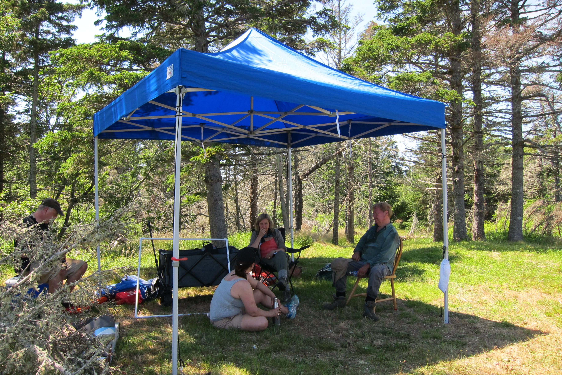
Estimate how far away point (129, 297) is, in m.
4.141
